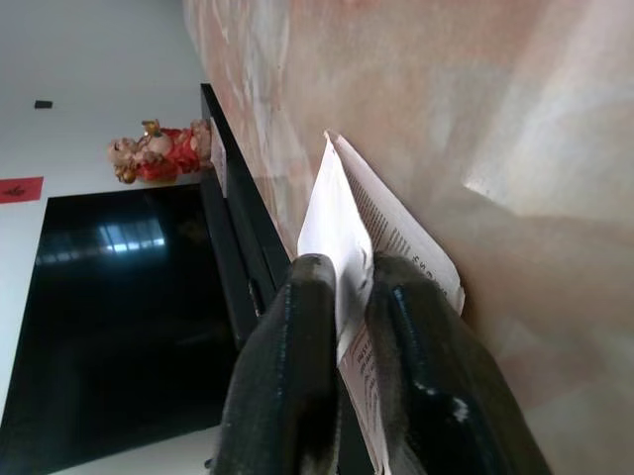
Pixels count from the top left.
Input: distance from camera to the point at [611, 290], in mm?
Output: 67 millimeters
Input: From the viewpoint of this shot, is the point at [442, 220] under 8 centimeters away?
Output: nope
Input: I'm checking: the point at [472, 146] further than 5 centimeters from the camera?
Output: yep
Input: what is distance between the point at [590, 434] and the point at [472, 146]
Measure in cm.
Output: 6.4 centimeters
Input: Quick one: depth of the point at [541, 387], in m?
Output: 0.083 meters
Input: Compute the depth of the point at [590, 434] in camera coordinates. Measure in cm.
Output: 7.4 centimeters
